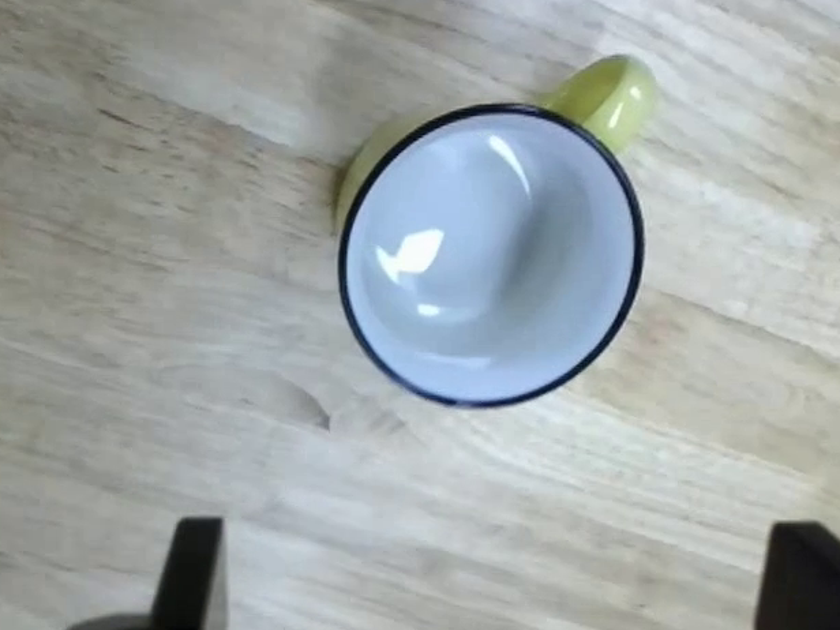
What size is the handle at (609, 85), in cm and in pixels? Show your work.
Physical size ≈ 2.7 cm
Endpoints: (583, 126), (629, 56)
Apparent size = sqrt((629 - 583)^2 + (126 - 56)^2) = 84 px
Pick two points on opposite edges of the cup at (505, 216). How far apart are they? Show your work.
Physical size ≈ 9.3 cm
Endpoints: (473, 107), (556, 387)
Apparent size = sqrt((556 - 473)^2 + (387 - 107)^2) = 292 px
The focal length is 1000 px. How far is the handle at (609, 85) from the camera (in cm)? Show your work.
Depth = focal length * physical size / apparent size = 1000 * 2.7 / 84 = 32.1 cm
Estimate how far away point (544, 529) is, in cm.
44.8
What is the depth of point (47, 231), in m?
0.386
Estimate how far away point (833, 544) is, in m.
0.144
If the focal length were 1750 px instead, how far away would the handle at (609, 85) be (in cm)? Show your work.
Depth = focal length * physical size / apparent size = 1750 * 2.7 / 84 = 56.2 cm
